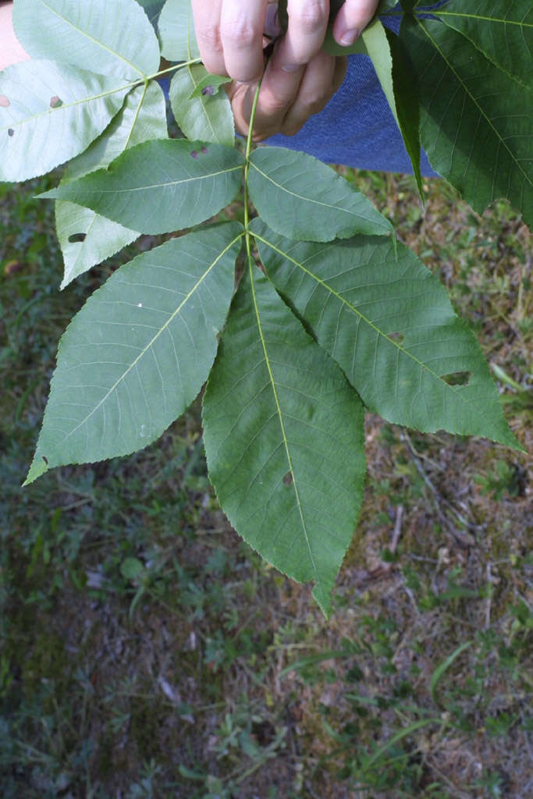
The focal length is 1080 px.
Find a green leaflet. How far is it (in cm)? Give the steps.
Position in the image: (285, 439)
Edges: (248, 274), (325, 612)
Size in the image = √((325 - 248)² + (612 - 274)²) = 347 px
Real size ≈ 15.8 cm
Distance from the camera = focal length × real size / size in the image = 1080 × 15.8 / 347 = 49.2 cm
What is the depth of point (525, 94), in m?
0.480
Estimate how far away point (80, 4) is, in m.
0.543
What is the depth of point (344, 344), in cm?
49.2
